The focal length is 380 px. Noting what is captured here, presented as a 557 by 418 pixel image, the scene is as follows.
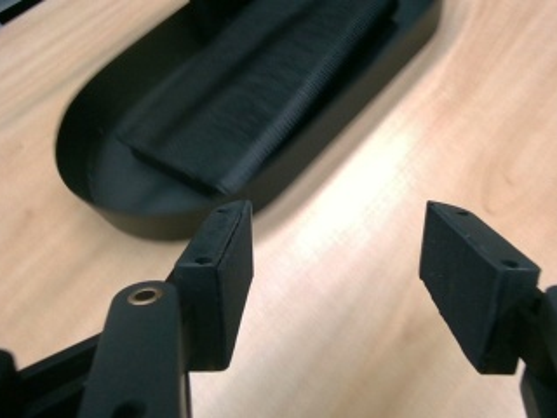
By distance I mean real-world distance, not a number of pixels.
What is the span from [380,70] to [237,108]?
88mm

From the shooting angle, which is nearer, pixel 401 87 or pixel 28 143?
pixel 401 87

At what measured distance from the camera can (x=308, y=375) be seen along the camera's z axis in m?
0.160

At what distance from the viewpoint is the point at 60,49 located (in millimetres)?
341

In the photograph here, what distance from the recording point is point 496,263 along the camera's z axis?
69 mm

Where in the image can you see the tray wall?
[141, 213]

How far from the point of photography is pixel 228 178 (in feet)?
0.655

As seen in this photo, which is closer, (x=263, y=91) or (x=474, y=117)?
(x=474, y=117)

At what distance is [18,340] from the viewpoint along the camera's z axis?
197 millimetres

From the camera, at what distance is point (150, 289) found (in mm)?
72

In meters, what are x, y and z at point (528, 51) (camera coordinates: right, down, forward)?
(0.160, -0.101, 0.230)

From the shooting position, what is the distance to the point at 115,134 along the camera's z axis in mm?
262

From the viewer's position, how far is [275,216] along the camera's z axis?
0.205 metres

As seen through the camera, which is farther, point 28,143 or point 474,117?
point 28,143

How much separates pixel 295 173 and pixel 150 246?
0.089 metres

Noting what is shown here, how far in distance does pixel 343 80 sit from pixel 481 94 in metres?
0.083

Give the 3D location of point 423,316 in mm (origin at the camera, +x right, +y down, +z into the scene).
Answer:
(64, 47, 162)

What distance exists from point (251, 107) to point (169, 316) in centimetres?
18.3
